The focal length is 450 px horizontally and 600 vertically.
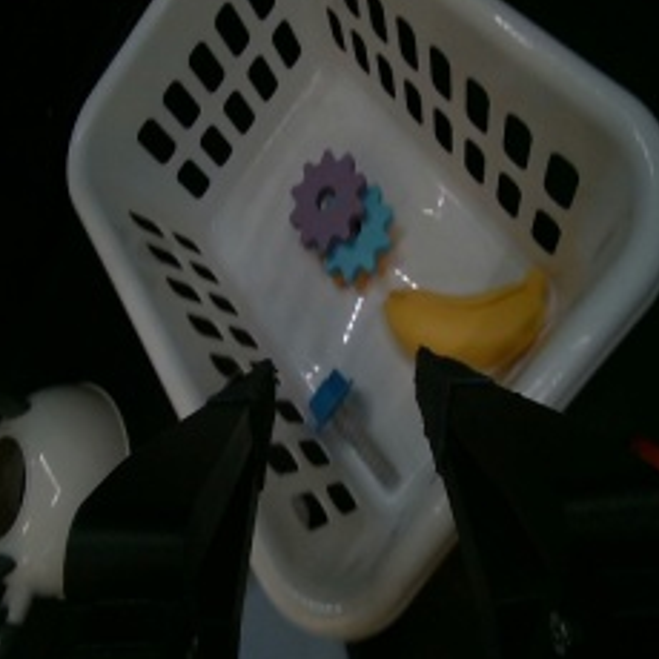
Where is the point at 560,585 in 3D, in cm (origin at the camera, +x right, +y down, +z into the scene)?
(3.7, 3.1, 7.3)

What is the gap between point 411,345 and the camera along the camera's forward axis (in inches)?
11.53

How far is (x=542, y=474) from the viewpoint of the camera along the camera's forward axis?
0.08 metres

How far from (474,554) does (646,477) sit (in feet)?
0.14

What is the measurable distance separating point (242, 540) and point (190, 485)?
0.04m

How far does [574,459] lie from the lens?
0.261 feet

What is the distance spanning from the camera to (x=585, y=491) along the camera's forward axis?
0.07 m

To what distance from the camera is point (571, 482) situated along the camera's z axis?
0.07 metres

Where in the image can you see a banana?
[479, 316]

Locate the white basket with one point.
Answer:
(170, 116)

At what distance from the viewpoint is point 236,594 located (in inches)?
4.08

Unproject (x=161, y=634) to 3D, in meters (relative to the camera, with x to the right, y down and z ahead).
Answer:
(-0.025, 0.035, 0.068)

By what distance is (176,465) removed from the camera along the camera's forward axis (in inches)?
3.38

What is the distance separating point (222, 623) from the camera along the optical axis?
0.10 meters

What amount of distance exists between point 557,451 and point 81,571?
0.08 m
